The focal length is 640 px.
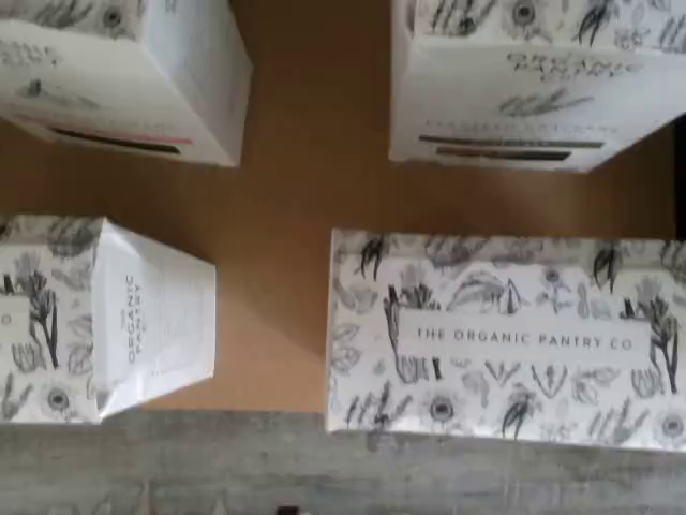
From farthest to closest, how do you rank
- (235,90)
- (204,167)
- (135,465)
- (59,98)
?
(135,465) > (204,167) > (235,90) > (59,98)

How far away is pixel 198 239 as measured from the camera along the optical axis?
0.388 meters

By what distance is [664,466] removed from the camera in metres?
0.455

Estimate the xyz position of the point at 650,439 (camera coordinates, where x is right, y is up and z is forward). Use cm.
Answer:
(9.2, -5.3, 20.2)

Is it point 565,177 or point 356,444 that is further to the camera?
point 356,444

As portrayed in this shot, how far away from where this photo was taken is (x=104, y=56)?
0.232 meters

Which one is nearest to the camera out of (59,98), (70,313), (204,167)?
(70,313)

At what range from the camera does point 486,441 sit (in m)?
0.454

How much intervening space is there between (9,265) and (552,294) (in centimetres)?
16.8

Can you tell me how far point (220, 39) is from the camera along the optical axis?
0.312 metres

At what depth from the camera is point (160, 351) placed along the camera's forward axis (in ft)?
0.838

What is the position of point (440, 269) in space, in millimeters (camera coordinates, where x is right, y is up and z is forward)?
(27, 0, 201)

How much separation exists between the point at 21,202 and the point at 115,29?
0.692 feet

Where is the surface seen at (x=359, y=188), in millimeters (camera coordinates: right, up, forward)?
(4, 49, 392)

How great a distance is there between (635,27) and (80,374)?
216 millimetres

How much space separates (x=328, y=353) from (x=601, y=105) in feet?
0.533

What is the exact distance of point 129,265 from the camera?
0.222m

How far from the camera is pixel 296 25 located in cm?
39.7

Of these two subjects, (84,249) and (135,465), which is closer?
(84,249)

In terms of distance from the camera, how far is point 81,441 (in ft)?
1.468

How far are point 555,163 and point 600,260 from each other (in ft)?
0.598

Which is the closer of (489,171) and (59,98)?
(59,98)

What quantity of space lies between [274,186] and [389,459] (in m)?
0.206
